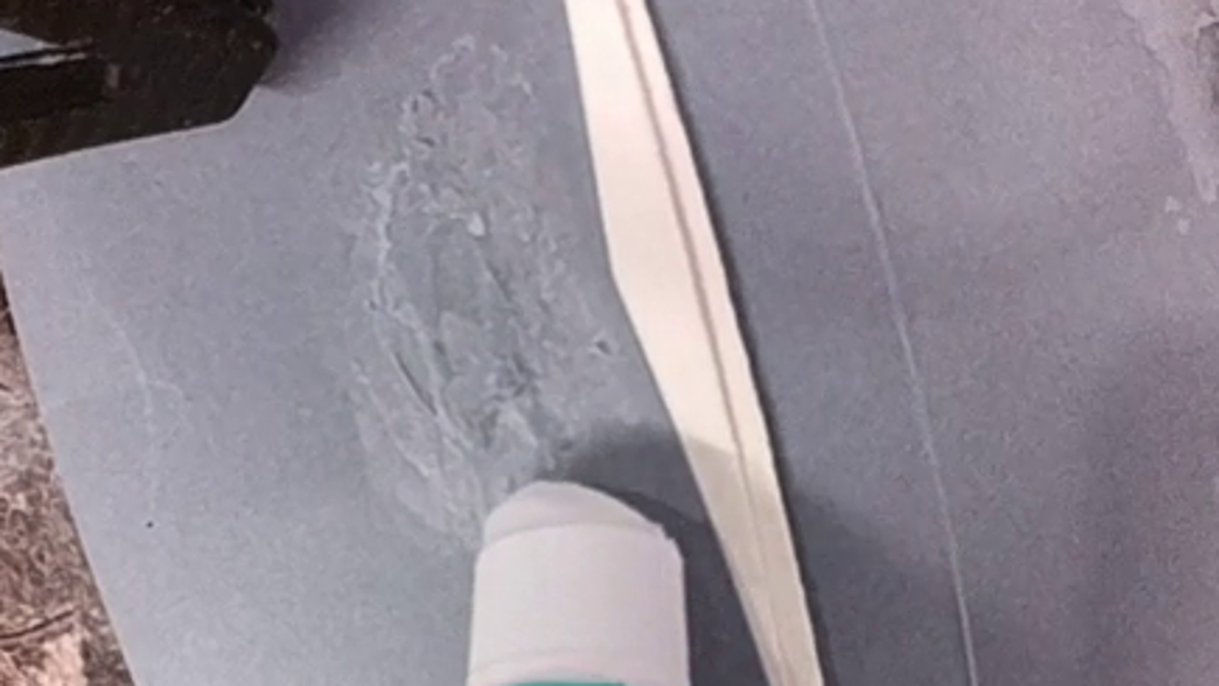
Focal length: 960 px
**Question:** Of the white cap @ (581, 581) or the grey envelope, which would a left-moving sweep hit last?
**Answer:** the white cap

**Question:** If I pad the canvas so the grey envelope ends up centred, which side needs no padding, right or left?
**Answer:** left

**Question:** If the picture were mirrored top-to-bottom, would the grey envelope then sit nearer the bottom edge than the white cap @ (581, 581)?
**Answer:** yes

